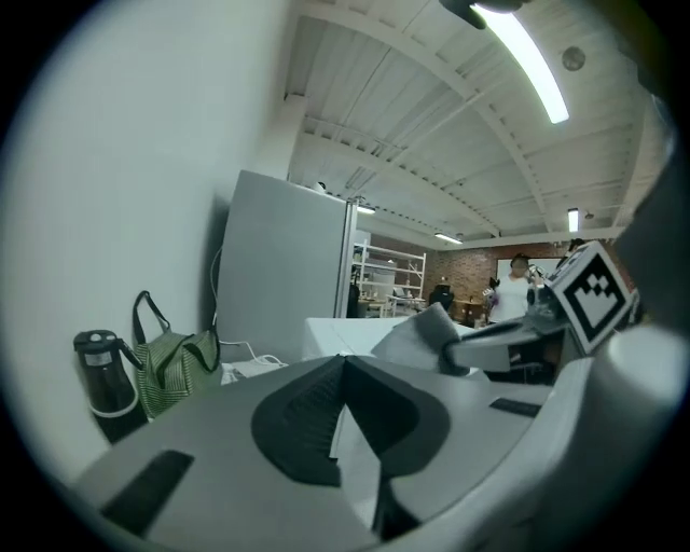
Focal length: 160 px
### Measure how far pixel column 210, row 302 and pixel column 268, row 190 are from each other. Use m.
0.61m

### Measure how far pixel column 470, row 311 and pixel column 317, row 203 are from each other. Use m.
5.26m

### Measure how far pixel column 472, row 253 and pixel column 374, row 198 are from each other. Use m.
3.42m

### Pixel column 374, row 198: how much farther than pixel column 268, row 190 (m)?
3.01m

